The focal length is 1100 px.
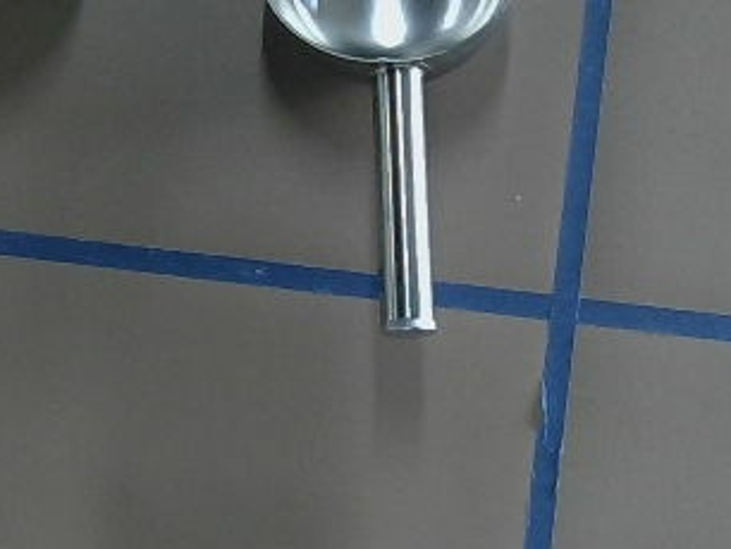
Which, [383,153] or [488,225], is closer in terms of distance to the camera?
[383,153]

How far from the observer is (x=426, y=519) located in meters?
0.42

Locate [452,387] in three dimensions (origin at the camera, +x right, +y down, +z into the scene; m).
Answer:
(0.033, 0.043, 0.423)

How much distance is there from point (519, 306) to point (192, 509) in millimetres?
148

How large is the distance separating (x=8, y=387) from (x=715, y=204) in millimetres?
283

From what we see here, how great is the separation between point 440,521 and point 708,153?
6.89 inches

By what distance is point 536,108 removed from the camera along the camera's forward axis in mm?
431

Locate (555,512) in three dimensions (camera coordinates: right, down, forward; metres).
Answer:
(0.072, 0.090, 0.417)

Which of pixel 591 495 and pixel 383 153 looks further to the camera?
pixel 591 495

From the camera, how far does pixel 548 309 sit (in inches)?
16.70

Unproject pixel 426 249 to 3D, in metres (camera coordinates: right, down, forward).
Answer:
(0.021, -0.009, 0.378)

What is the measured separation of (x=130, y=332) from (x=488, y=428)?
14.3 cm

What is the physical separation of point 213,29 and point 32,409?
0.17m

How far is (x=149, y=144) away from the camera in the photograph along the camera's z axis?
437 mm

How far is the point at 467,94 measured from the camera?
1.419 ft

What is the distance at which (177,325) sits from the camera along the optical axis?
430mm

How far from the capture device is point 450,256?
428 millimetres

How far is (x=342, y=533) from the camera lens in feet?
1.38

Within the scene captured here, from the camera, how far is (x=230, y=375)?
428 millimetres

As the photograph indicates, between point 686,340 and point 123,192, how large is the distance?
226 millimetres
